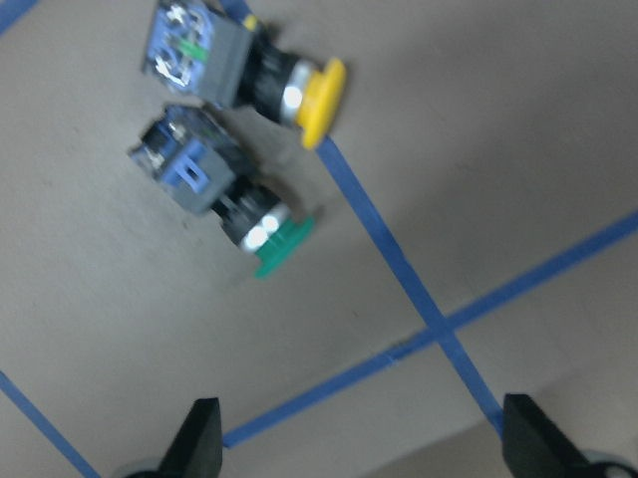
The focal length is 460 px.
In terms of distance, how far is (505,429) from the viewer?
0.142m

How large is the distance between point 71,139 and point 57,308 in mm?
101

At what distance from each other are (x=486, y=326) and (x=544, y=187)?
8.2 cm

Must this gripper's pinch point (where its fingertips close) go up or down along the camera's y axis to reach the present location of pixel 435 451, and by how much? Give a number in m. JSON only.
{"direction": "down", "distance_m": 0.075}

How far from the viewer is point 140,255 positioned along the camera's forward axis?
0.260 metres

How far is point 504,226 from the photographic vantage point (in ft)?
0.796

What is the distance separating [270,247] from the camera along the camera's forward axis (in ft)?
0.753

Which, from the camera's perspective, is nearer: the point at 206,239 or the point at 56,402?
the point at 206,239

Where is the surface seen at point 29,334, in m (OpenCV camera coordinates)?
(-0.177, 0.057, 0.280)

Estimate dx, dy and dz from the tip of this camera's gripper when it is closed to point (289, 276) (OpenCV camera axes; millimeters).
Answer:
(-30, -38, 98)

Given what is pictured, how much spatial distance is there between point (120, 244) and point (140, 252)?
12mm

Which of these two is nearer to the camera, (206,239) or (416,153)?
(416,153)

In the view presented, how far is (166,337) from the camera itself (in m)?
0.275

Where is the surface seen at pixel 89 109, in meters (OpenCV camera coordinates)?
(-0.119, -0.068, 0.237)

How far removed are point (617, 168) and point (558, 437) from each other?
0.168 meters

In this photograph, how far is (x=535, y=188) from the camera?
0.236m

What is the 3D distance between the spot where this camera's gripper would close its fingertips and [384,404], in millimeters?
130

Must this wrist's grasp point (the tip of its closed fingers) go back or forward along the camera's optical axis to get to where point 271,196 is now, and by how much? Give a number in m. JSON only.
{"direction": "forward", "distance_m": 0.067}

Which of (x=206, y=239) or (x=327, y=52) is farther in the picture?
(x=206, y=239)

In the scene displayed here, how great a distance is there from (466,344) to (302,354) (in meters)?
0.095

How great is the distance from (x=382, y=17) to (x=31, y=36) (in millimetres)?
172

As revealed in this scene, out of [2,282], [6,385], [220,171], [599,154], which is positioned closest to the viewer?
[220,171]

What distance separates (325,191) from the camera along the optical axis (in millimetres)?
242

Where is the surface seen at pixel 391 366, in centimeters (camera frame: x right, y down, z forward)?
(4.1, 7.4, 27.2)

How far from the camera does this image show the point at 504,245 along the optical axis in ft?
0.806

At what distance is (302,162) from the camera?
23.9 cm

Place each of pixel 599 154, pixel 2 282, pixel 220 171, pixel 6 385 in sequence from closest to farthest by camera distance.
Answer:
pixel 220 171 < pixel 599 154 < pixel 2 282 < pixel 6 385
